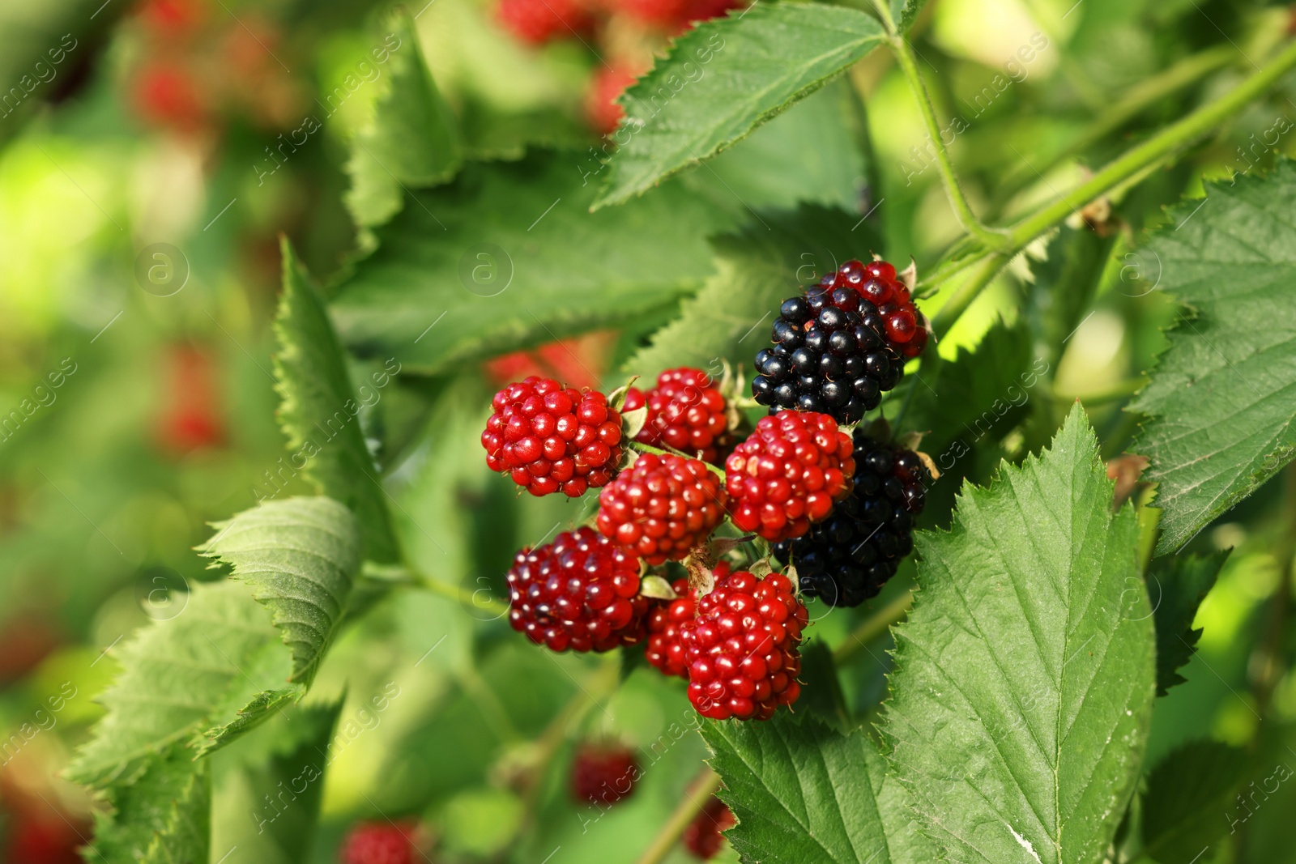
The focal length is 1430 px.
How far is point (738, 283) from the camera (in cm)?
21.5
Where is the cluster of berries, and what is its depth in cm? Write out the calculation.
Position in the image: (688, 498)
Opposite edges: (525, 634), (926, 338)
Span in pixels = √((926 − 525)² + (634 − 338)²) = 498 px
Real span ≈ 6.2 cm
Depth = focal length × real span / span in pixels = 1430 × 6.2 / 498 = 17.8 cm
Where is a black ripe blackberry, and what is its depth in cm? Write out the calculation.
Position in the image: (862, 527)
Opposite edges: (818, 596), (911, 453)
Span in pixels = √((911 − 818)² + (596 − 453)²) = 171 px
Real span ≈ 2.1 cm
Depth = focal length × real span / span in pixels = 1430 × 2.1 / 171 = 17.6 cm
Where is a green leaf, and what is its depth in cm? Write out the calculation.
Position in the image: (522, 265)
Opposite edges: (332, 304), (744, 210)
Span in pixels = √((744 − 332)² + (304 − 210)²) = 423 px
Real span ≈ 7.5 cm
Depth = focal length × real span / span in pixels = 1430 × 7.5 / 423 = 25.4 cm
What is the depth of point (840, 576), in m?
0.18
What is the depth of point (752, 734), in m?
0.19
